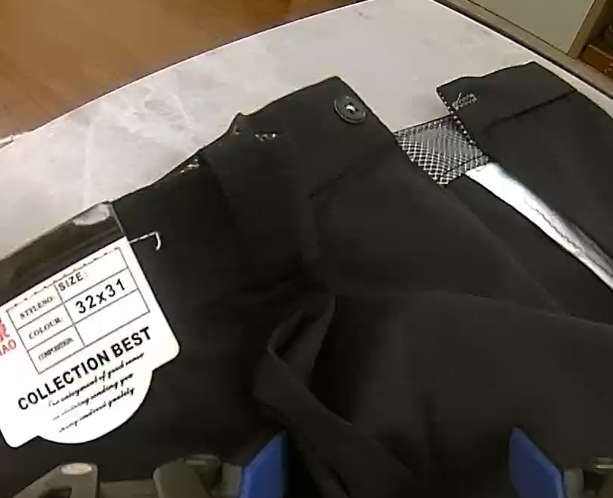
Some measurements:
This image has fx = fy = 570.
Depth of the point at (x=93, y=25) from the viewer?
=> 1.373 m
Tell me the distance from the viewpoint to the point at (x=593, y=139).
=> 0.286 m
what is distance of the point at (x=149, y=49) to the camera
=> 1.316 m
What's the camera's distance to the point at (x=204, y=14)?
=> 1.477 m
